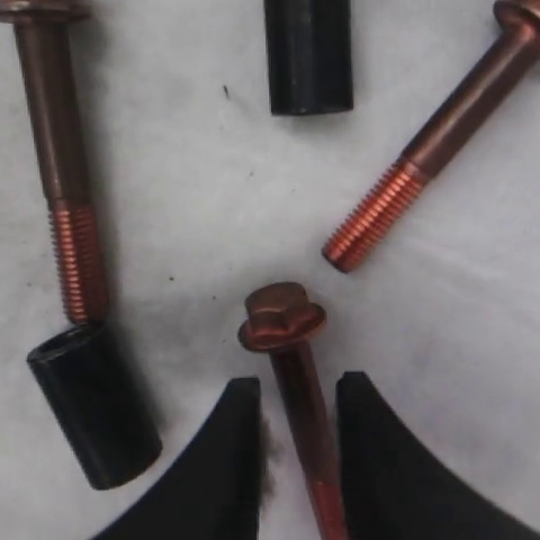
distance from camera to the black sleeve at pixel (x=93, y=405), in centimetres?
It's 12.6 centimetres away.
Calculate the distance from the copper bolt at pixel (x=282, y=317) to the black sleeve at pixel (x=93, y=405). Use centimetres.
The distance is about 4.7 centimetres.
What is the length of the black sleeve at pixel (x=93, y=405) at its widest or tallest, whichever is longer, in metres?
Estimated 0.038 metres.
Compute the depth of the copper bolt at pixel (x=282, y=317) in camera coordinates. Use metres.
Depth: 0.126 metres.
